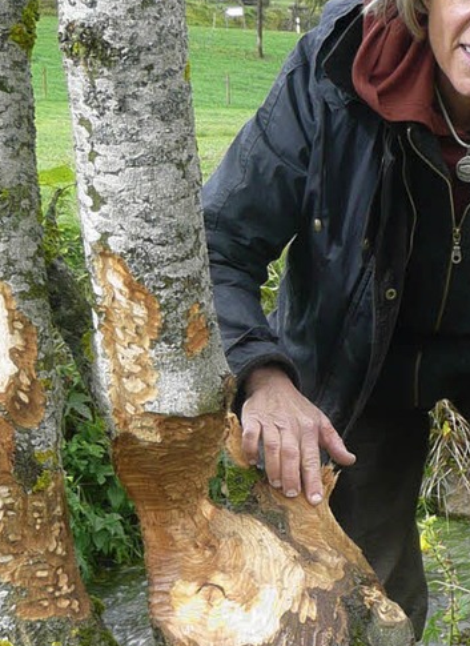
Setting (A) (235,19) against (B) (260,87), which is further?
(A) (235,19)

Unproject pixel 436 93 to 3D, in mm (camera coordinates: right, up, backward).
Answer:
(521, 591, -3078)

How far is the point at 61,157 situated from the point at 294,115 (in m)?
9.57

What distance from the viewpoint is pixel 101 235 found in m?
2.30

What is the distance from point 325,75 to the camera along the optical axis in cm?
310

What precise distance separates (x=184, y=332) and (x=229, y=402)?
22 cm

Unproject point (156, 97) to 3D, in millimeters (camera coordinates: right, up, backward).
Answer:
(-148, 419, -2207)

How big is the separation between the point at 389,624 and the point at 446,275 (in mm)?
1120

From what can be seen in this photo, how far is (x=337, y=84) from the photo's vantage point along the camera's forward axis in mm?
3088

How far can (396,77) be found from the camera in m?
3.04

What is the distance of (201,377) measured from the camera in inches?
94.3

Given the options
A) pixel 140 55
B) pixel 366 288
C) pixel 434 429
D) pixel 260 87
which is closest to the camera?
pixel 140 55

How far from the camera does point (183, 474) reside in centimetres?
251

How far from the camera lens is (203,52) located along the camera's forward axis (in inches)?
1463

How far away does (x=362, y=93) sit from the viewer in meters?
3.05

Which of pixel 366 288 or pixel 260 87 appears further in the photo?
pixel 260 87

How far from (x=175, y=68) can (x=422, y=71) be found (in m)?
1.04

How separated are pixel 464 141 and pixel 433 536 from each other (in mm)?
1454

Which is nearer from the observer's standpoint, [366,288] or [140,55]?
[140,55]

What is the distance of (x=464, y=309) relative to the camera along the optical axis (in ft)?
11.0

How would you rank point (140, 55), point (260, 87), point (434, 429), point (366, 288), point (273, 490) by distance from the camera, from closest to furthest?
point (140, 55), point (273, 490), point (366, 288), point (434, 429), point (260, 87)

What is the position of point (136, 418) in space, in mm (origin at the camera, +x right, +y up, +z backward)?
(-205, -200, -2402)

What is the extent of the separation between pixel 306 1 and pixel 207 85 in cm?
3169
